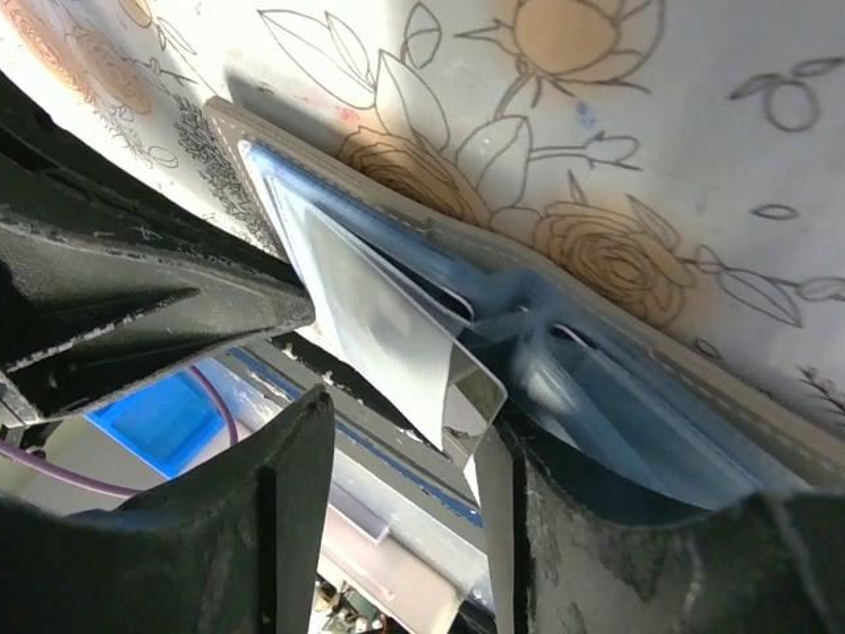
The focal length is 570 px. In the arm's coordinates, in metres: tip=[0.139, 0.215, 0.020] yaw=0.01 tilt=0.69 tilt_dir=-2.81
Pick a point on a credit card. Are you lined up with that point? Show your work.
Credit card: pixel (375, 304)
Spot straight below the gripper: (406, 389)
Offset right in the image ≈ -0.012 m
Offset up in the image ≈ 0.026 m
Image right, in the arm's axes = (cos(yaw), sin(yaw)) = (cos(0.01), sin(0.01)) = (1.000, 0.010)
Image up, in the arm's axes = (-sin(yaw), cos(yaw)) = (-0.010, 1.000)
Move = offset right * image right + offset up * image up = -0.012 * (1.000, 0.010) + 0.026 * (-0.010, 1.000) = (-0.012, 0.026) m
Goal = tip + move = (0.139, 0.215) + (-0.012, 0.026) = (0.127, 0.241) m
Distance to move = sqrt((-0.012)^2 + 0.026^2) = 0.029 m
Lined up (within 0.02 m)? 0.029 >= 0.02, so no
